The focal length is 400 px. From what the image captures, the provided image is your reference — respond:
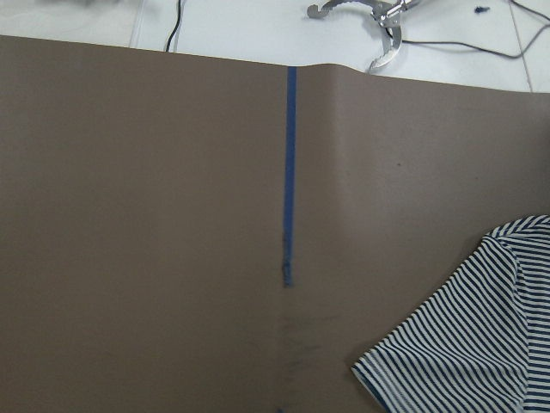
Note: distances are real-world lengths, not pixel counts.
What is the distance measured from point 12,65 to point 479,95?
20.62 inches

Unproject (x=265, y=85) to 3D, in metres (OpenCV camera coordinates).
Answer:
(-0.011, -0.137, 0.446)

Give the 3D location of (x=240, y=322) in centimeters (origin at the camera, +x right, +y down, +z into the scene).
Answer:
(-3.1, 10.0, 35.5)

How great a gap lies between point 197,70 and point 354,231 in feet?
0.802

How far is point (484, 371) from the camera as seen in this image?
36.7 centimetres

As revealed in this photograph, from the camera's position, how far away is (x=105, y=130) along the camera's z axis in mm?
403

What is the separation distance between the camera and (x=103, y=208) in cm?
37.5

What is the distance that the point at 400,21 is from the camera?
65.1 centimetres

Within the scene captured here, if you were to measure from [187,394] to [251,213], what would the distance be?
168mm

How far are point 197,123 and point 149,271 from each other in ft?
0.526

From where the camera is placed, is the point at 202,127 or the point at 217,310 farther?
the point at 202,127

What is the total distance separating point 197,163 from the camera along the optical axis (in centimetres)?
40.3

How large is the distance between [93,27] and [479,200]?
1.819 feet

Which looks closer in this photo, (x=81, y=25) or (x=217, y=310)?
(x=217, y=310)

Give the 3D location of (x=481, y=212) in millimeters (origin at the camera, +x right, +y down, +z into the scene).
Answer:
(220, 4, 426)

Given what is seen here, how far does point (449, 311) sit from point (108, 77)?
420 mm

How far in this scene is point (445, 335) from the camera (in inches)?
14.74

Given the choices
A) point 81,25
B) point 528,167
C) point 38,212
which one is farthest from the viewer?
point 81,25

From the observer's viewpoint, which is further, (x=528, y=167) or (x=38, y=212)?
(x=528, y=167)

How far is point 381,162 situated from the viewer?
0.431 m

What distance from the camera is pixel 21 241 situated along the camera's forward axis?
354mm

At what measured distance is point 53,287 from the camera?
1.129 ft

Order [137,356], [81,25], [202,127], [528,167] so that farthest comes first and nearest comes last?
[81,25]
[528,167]
[202,127]
[137,356]
